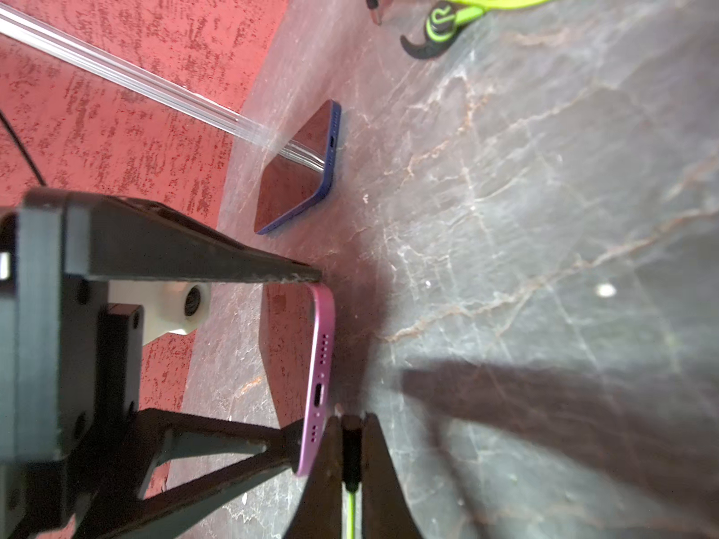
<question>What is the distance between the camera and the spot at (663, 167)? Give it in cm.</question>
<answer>About 6.8 centimetres</answer>
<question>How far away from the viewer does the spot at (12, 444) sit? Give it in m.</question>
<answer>About 0.075 metres</answer>
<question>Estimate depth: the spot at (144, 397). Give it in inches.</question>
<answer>About 21.4 inches</answer>
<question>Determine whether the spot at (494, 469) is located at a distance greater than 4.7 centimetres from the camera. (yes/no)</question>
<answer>Yes</answer>
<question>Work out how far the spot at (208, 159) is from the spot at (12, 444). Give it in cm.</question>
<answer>About 73.2 centimetres</answer>
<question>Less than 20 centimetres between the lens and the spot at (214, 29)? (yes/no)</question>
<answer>No</answer>
